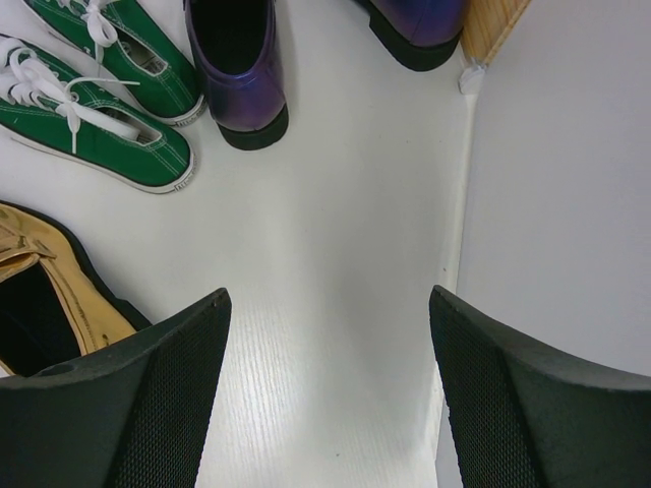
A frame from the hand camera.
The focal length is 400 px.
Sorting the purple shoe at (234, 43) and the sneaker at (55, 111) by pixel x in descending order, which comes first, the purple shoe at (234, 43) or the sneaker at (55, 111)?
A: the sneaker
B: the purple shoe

B

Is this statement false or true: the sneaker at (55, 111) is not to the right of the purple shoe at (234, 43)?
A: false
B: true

B

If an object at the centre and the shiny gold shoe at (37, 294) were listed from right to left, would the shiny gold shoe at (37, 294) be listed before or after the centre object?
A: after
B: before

A

